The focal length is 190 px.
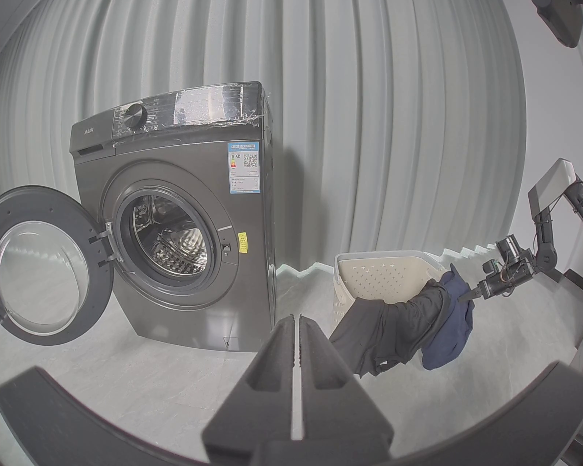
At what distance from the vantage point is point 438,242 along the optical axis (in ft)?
3.852

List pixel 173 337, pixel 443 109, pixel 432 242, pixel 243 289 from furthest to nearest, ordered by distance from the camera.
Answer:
1. pixel 432 242
2. pixel 443 109
3. pixel 173 337
4. pixel 243 289

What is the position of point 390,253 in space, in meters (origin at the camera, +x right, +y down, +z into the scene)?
(0.380, 0.084, 0.676)

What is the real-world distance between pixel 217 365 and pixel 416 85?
5.294 feet

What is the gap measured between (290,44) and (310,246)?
1103 mm

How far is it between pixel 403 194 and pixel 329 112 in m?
0.630

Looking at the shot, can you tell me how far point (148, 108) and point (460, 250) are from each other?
196.1cm

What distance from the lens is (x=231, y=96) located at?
31.9cm

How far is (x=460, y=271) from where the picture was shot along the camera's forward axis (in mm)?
1041

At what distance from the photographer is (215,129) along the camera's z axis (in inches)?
13.43

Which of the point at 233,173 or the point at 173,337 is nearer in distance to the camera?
the point at 233,173

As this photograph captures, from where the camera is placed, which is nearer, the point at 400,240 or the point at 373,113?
the point at 373,113

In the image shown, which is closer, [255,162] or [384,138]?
[255,162]

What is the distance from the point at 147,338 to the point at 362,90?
1555 millimetres

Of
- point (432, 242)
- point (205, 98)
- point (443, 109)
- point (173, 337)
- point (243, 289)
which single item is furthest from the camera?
point (432, 242)

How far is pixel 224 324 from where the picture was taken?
22.53 inches

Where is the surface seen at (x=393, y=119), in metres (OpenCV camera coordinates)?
(0.577, -0.629, 0.869)

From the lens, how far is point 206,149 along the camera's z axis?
14.19 inches

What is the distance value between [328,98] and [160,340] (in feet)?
4.481

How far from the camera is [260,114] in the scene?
33.6cm

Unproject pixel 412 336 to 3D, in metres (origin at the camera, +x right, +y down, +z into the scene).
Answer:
(0.327, 0.290, 0.429)

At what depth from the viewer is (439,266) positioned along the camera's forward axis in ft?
1.828

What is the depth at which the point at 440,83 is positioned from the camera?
2.343 feet
